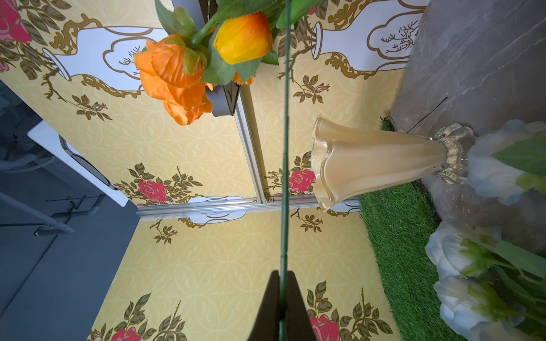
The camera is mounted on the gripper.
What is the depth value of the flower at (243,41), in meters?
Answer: Around 0.138 m.
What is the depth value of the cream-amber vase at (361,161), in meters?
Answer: Around 0.267 m.
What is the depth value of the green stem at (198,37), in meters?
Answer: Around 0.174 m.
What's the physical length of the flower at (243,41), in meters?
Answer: Around 0.045 m.
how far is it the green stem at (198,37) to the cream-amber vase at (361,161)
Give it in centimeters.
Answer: Around 23.3 cm.
